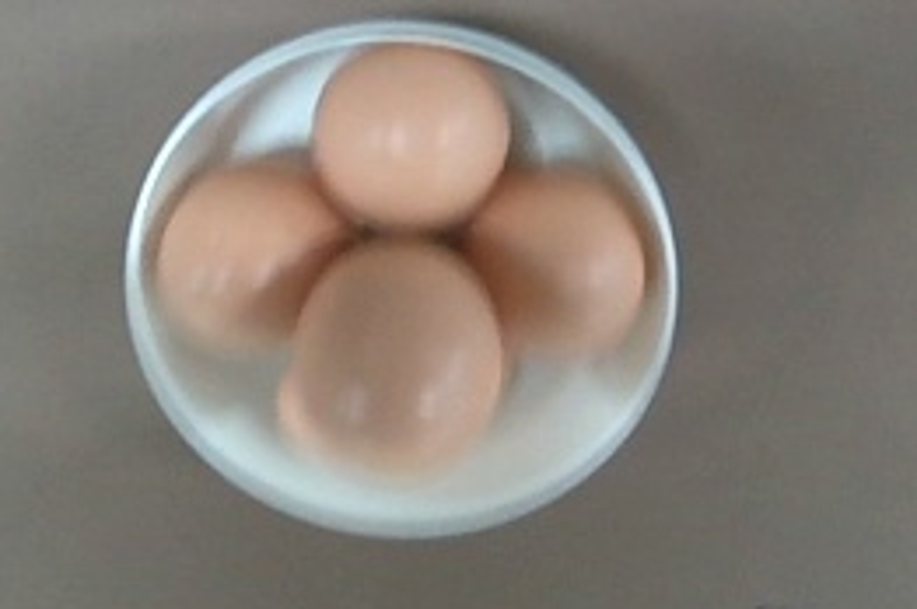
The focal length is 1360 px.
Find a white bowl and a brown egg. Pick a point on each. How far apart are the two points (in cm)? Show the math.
White bowl: pixel (568, 411), depth ~ 31.4 cm
Brown egg: pixel (390, 386), depth ~ 29.5 cm
Offset in the image plane ~ 4.1 cm
Depth offset = 31.4 - 29.5 = 1.9 cm
Straight-line distance = sqrt(offset in the image plane**2 + depth offset**2) = sqrt(4.1**2 + 1.9**2) = 4.5 cm
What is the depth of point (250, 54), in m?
0.33
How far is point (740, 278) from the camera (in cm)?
34.1
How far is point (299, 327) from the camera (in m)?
0.29
